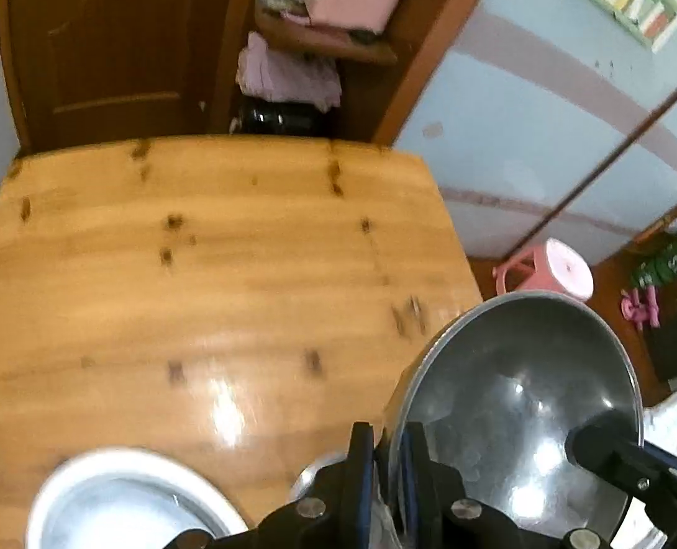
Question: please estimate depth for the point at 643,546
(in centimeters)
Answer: 47.8 cm

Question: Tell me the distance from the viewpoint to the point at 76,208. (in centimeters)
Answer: 39.5 cm

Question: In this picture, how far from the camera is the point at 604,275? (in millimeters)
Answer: 1794 mm

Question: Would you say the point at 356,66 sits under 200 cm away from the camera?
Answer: yep

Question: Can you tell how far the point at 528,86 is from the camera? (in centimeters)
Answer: 75.6 cm

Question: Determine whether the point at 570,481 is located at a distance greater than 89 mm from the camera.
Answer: yep

